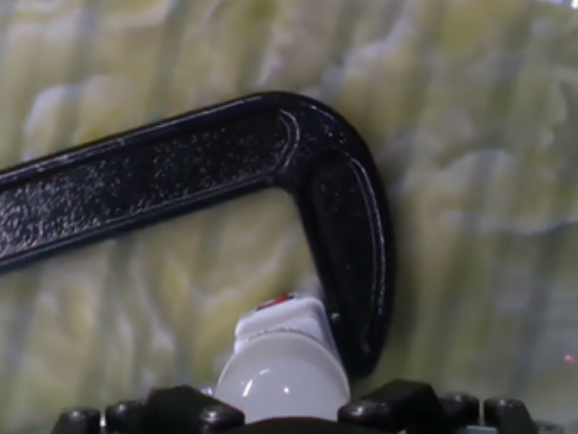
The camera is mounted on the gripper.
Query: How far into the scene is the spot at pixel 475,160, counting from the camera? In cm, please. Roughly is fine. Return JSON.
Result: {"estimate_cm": 36}
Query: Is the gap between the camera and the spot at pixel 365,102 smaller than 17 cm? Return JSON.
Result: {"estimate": false}
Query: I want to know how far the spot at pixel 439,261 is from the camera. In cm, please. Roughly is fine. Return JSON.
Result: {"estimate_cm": 37}
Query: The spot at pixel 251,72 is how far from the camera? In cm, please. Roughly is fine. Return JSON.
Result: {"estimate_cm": 36}
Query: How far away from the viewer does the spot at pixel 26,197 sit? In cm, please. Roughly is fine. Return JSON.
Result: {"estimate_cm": 36}
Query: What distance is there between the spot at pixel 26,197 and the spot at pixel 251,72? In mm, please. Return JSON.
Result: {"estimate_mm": 120}
